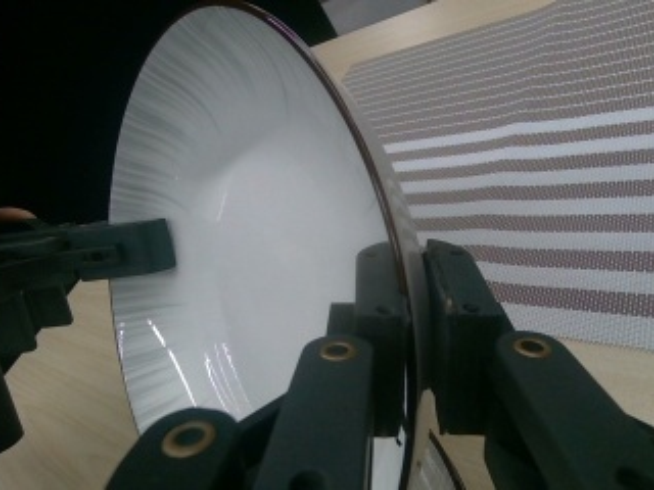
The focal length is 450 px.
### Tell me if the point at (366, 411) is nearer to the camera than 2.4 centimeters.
nope

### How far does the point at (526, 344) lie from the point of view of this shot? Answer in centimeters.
about 6.6 centimeters

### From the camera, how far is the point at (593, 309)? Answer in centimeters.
about 19.0 centimeters

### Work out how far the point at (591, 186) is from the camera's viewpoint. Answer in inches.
about 9.0 inches

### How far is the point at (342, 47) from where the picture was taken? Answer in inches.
about 21.8 inches

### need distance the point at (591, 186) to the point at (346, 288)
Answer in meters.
about 0.163 meters

